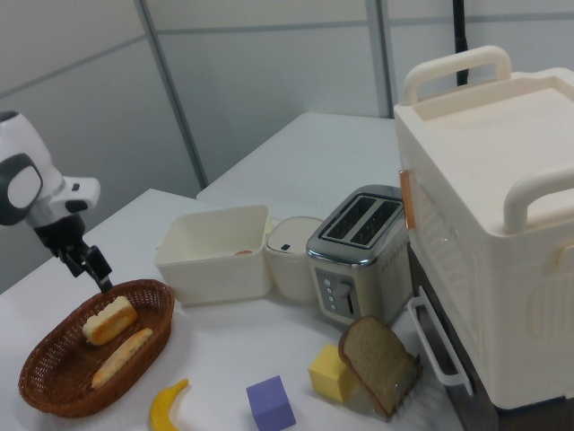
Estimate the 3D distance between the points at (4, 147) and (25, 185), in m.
0.061
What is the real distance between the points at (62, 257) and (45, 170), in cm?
20.0
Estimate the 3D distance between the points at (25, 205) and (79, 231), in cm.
15.3
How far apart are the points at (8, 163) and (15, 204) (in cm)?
5.9
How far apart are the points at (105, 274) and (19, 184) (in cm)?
23.5
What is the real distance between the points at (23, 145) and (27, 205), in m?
0.094
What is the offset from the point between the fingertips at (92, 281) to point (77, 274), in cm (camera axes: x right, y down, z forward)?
-3.6, -1.1, 2.1
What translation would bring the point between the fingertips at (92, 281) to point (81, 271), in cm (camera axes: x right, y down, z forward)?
-3.1, -1.6, 2.6
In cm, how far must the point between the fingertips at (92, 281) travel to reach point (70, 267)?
5.1
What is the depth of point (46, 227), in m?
0.898
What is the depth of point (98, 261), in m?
0.930
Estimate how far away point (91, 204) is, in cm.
88.3
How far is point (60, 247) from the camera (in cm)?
91.7
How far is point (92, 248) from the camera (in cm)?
92.2
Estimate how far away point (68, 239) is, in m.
0.915
